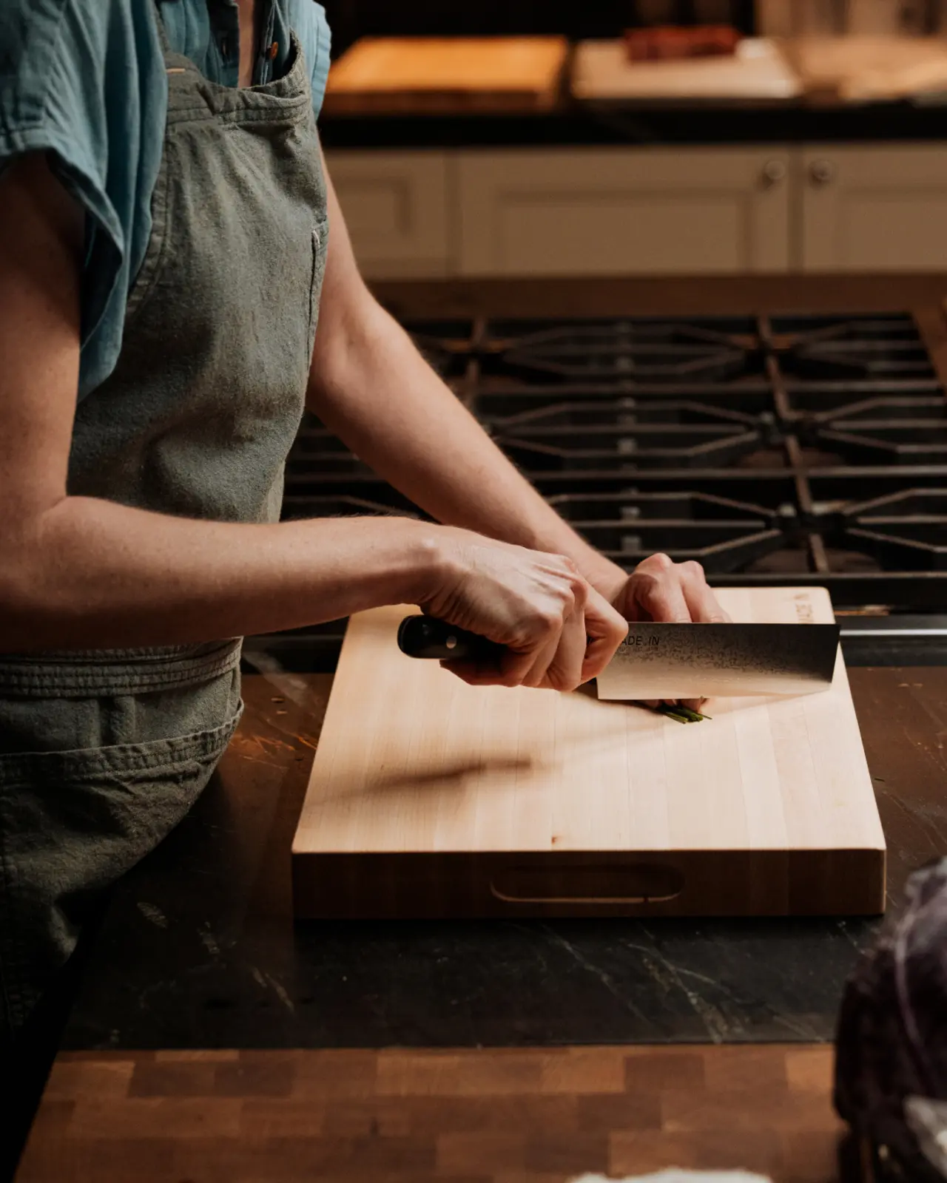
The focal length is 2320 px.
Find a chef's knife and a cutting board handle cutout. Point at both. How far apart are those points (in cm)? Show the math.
Chef's knife: at (668, 659), depth ≈ 166.0 cm
Cutting board handle cutout: at (587, 884), depth ≈ 150.3 cm
Gap across the image ≈ 15.6 cm
Depth gap = 166.0 - 150.3 = 15.7 cm
Distance = sqrt(gap across the image^2 + depth gap^2) = sqrt(15.6^2 + 15.7^2) = 22.1 cm
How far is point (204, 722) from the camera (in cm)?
165.1
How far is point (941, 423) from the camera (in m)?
2.258
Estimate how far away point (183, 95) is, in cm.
146.7
